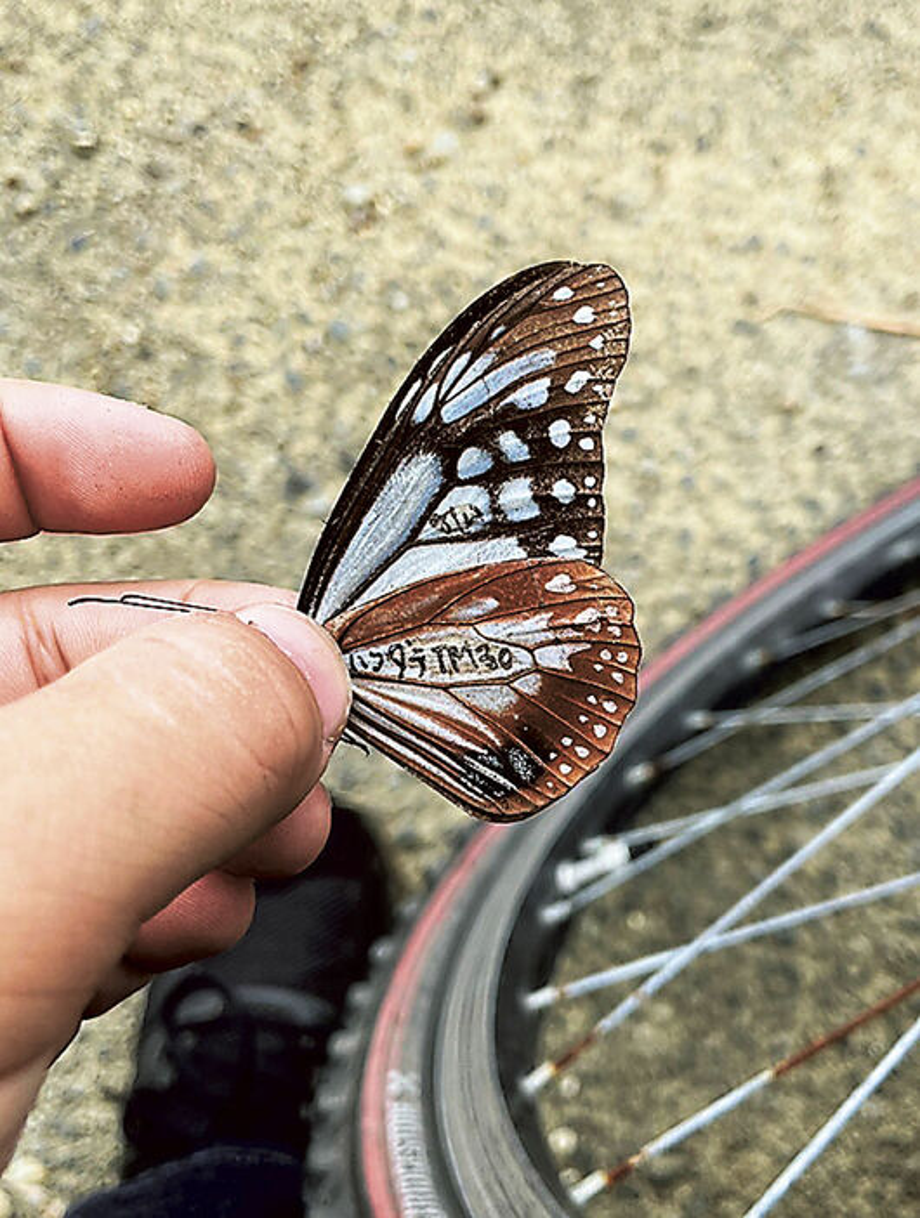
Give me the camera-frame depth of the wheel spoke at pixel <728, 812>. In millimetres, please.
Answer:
~803 mm
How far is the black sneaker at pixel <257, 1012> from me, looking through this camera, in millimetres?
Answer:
~771 mm
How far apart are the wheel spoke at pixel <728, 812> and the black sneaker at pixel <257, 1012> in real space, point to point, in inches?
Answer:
~8.8 in
